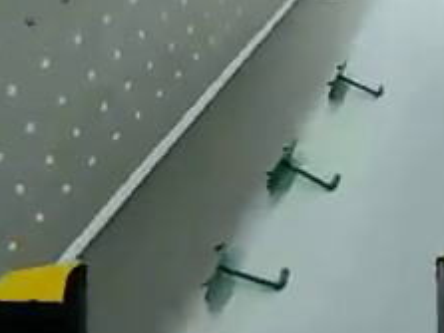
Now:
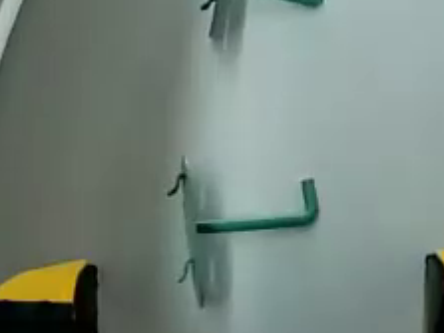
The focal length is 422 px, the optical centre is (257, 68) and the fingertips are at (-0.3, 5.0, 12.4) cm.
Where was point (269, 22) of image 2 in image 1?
[302, 194]
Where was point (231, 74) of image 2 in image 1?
[270, 212]
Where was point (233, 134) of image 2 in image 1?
[258, 243]
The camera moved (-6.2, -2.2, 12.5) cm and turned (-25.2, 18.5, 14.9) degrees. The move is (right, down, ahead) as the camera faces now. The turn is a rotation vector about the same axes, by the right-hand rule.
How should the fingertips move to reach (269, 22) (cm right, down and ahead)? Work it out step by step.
Match in image 1: (302, 194)
Lens distortion: small
Without the rotation = (302, 194) rotated by (25.2, -18.5, -14.9) degrees = (170, 8)
Shift in x = 170 − 269 = -99 px
Pixels from centre = 170 − 257 = -87 px
Depth = (focal length × move right − pixels from centre × move ahead) / shift = (422 × (-6.2) − (-87) × 12.5) / (-99) = (-2616.4 − (-1087.5)) / (-99) = -1528.9 / (-99) = 15.4 cm
Right of the camera = (x − centre x) × depth / focal length = (269 − 257) × 15.4 / 422 = 0.4 cm
Down from the camera = (y − centre y) × depth / focal length = (22 − 68) × 15.4 / 422 = -1.7 cm
Offset = (right, down, depth) − fingertips = (0.4, -1.7, 15.4) − (-0.3, 5.0, 12.4) = (0.7, -6.7, 3.0) cm
Is that point where the fingertips would close? no
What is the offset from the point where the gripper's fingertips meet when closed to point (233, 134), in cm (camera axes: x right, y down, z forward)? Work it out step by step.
Match in image 1: (258, 243)
Lens distortion: too large to triangulate
Depth ≈ 14.1 cm
Right of the camera = (x − centre x) × depth / focal length = (233 − 257) × 14.1 / 422 = -0.8 cm
Down from the camera = (y − centre y) × depth / focal length = (134 − 68) × 14.1 / 422 = 2.2 cm
Offset = (right, down, depth) − fingertips = (-0.8, 2.2, 14.1) − (-0.3, 5.0, 12.4) = (-0.5, -2.8, 1.7) cm
Is that point where the fingertips would close? no
